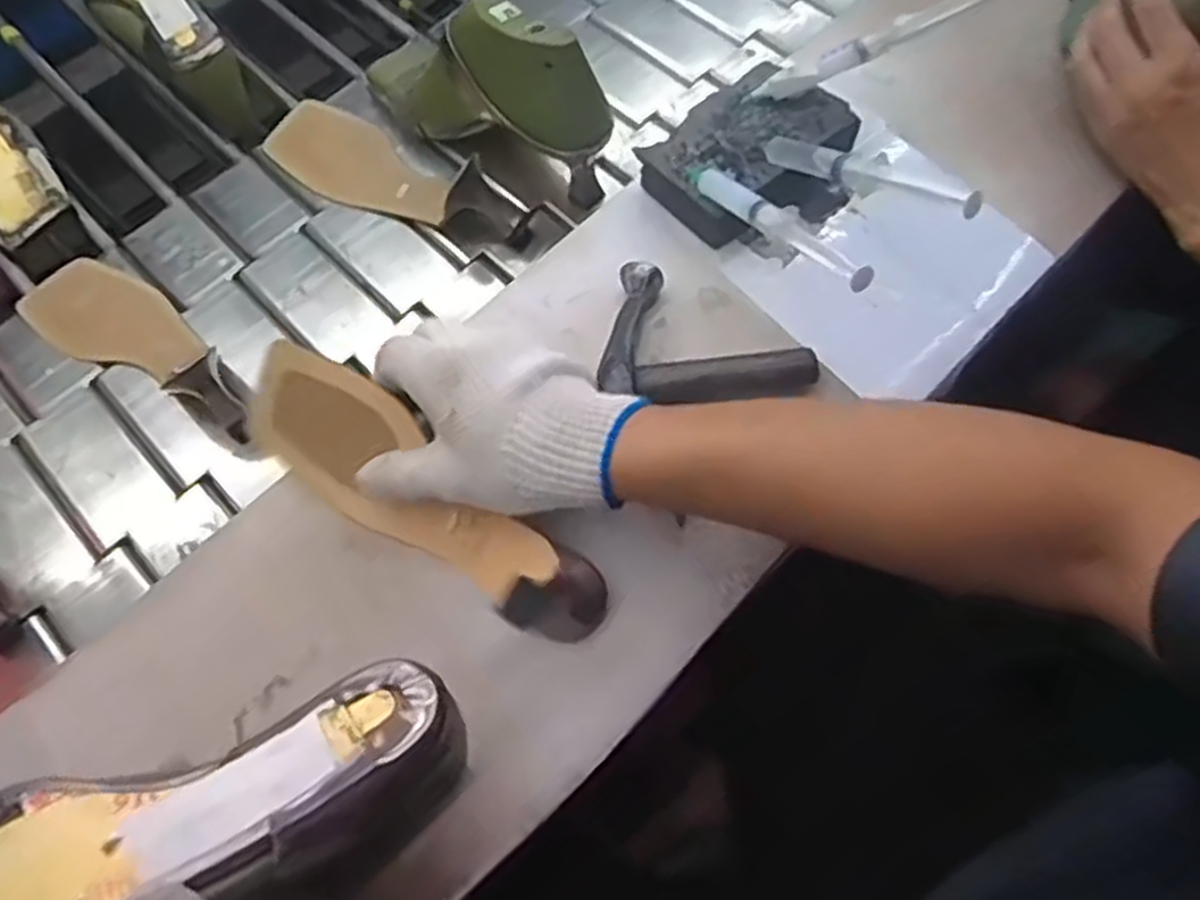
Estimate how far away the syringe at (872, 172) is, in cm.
50.5
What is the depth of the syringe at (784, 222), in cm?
50.6
